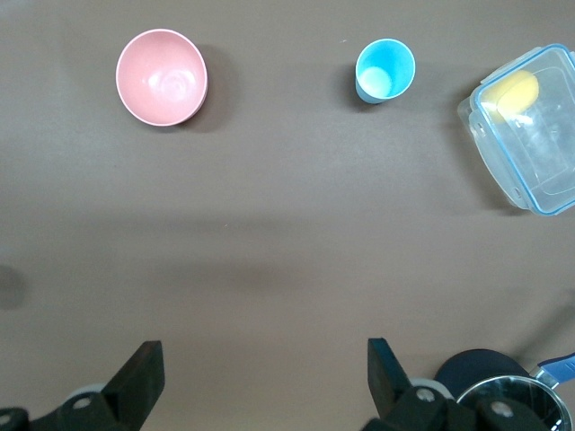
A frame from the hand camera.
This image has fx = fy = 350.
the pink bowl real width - 13.0 cm
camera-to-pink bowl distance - 53.2 cm
